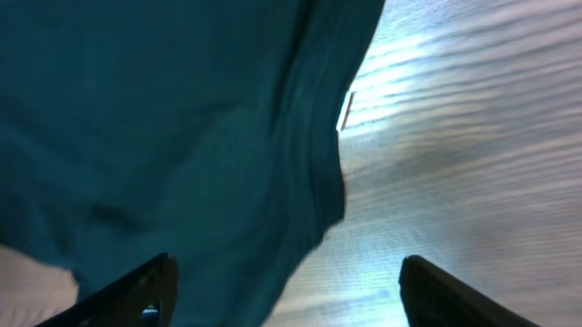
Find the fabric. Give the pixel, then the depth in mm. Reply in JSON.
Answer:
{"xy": [164, 136], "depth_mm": 242}

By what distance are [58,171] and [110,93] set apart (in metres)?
0.114

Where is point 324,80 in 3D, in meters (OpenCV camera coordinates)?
(0.023, -0.053, 0.191)

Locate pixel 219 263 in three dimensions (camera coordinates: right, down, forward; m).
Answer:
(-0.057, 0.085, 0.245)

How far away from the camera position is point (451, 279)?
0.073 meters

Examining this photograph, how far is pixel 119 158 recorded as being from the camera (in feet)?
0.869

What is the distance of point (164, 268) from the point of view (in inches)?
3.35

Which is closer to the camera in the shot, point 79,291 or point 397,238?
point 397,238

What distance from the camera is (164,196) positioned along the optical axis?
252mm

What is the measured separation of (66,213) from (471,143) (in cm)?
36.9

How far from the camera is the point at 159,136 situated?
244 mm

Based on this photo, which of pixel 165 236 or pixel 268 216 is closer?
pixel 268 216

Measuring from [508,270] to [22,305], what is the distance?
0.530 meters

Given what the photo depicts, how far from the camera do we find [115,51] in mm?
246

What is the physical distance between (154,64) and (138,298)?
21.0 centimetres

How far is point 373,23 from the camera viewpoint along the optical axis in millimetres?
177

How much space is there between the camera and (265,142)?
8.34 inches

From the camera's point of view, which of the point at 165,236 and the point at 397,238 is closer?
the point at 397,238
